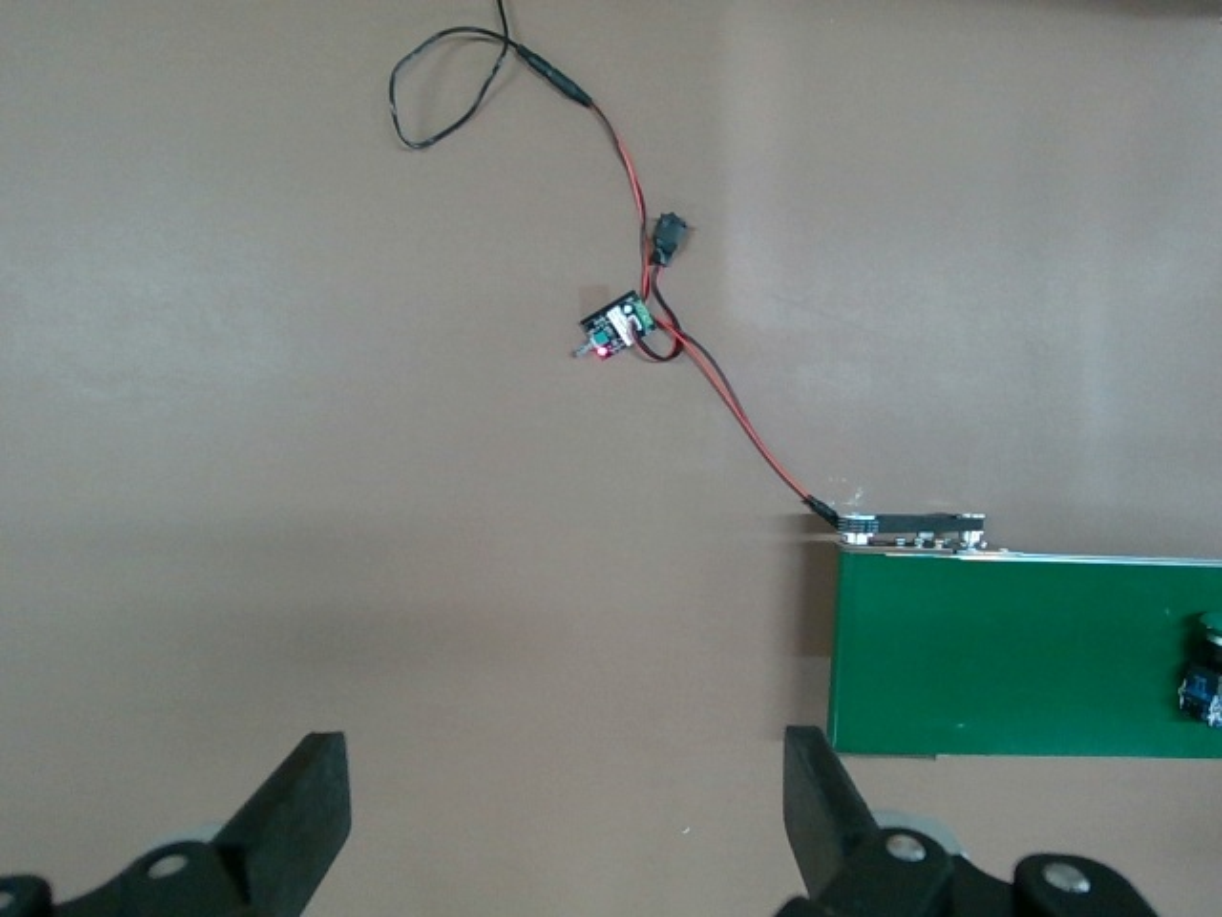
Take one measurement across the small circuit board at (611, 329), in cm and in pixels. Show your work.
Physical size ≈ 6.4 cm
Edge pixels: (575, 352), (645, 309)
Apparent size = sqrt((645 - 575)^2 + (352 - 309)^2) = 82 px
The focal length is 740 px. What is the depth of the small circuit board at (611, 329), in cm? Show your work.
Depth = focal length * physical size / apparent size = 740 * 6.4 / 82 = 57.8 cm
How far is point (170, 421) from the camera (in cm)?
57.5
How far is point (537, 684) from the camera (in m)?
0.601
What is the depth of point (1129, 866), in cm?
63.1
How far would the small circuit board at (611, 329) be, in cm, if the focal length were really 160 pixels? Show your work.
Depth = focal length * physical size / apparent size = 160 * 6.4 / 82 = 12.5 cm
